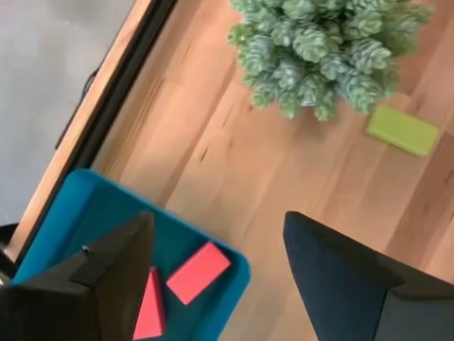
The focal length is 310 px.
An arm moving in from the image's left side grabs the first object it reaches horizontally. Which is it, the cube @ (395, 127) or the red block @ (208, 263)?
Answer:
the red block
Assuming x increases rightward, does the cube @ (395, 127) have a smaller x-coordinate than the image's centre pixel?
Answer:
no
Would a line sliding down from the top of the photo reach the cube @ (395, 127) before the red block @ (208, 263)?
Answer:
yes
